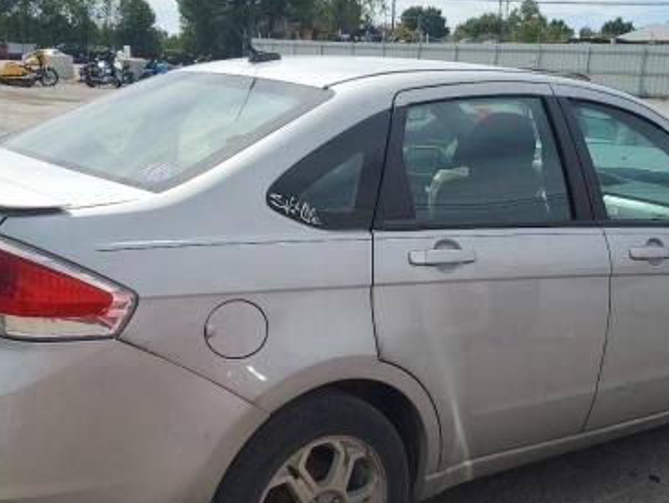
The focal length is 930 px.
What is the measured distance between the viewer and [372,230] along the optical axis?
2790mm

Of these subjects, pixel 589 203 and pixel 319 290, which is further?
pixel 589 203

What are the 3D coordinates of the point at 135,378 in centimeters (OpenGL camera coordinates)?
(-49, -31, -231)

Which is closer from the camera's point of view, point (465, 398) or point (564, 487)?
point (465, 398)

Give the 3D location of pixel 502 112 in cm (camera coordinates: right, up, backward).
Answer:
(60, 49, -333)

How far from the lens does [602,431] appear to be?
3.57 meters

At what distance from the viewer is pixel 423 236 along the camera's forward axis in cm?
289

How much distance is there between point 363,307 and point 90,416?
0.83 meters

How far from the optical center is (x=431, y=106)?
3.11 metres

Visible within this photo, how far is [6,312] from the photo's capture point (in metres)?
2.31

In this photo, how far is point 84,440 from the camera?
2.30 metres

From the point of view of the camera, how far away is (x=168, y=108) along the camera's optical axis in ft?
10.9

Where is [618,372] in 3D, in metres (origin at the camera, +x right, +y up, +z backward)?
(1.07, -0.46, -3.47)

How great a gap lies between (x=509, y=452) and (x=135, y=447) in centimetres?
147

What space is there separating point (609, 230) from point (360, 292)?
1.19m

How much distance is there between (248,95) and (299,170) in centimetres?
55

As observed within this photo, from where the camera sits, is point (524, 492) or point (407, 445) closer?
point (407, 445)

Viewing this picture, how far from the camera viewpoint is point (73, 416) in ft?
7.48

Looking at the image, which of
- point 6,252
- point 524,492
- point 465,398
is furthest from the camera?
point 524,492

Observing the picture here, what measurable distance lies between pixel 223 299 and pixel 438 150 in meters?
1.00

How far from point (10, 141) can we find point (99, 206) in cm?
119

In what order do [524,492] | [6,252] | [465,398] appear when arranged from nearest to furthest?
[6,252]
[465,398]
[524,492]

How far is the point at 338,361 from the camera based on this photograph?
2.61 meters
